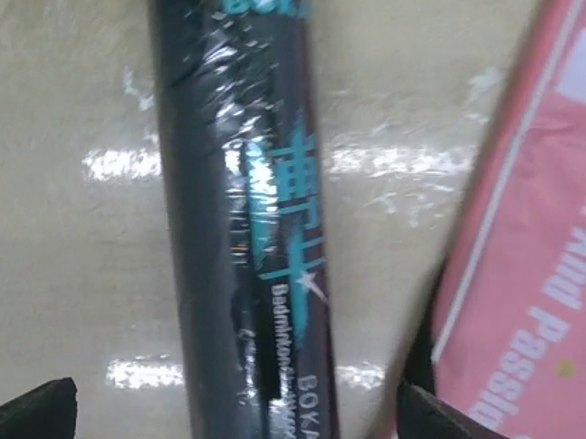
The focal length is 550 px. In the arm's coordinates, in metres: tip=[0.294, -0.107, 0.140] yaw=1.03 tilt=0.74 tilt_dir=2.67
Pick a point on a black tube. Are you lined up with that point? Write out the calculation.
Black tube: pixel (242, 163)
Where the gripper would land, going straight down: (251, 350)
Gap right in the picture ≈ -0.003 m
Gap up in the picture ≈ 0.068 m
Picture right, in the arm's axes = (cos(yaw), sin(yaw)) = (cos(1.03), sin(1.03)) = (0.515, 0.857)
Picture up, in the arm's axes = (-sin(yaw), cos(yaw)) = (-0.857, 0.515)
Move = gap right × picture right + gap up × picture up = -0.003 × (0.515, 0.857) + 0.068 × (-0.857, 0.515) = (-0.060, 0.032) m
New position = tip + move = (0.294, -0.107) + (-0.060, 0.032) = (0.234, -0.075) m
Length of the move = √((-0.060)² + 0.032²) = 0.068 m
Lined up (within 0.02 m)? 0.068 ≥ 0.02, so no
